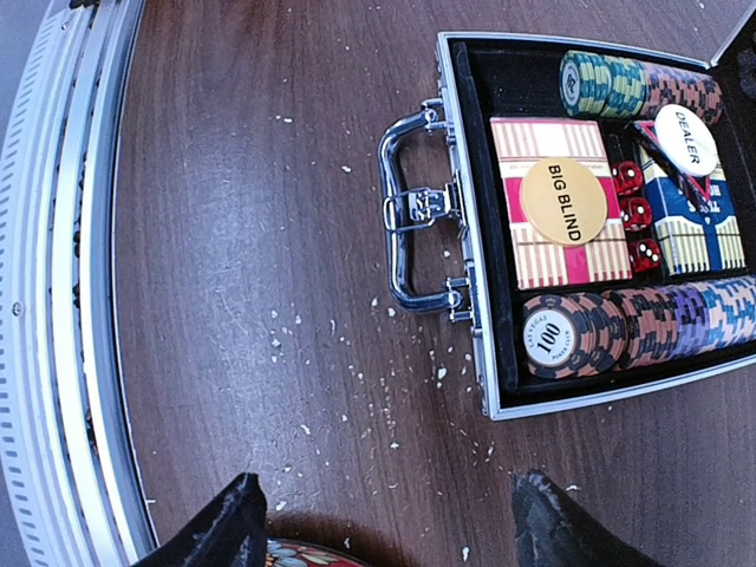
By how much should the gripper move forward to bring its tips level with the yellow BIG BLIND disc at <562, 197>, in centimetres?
about 12.0 cm
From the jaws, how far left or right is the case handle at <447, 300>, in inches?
right: 1.0 in
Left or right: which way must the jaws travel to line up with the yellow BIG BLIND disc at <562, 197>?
right
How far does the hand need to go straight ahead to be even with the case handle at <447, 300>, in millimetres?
about 98 mm
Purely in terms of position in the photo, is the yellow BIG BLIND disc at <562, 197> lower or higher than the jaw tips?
higher
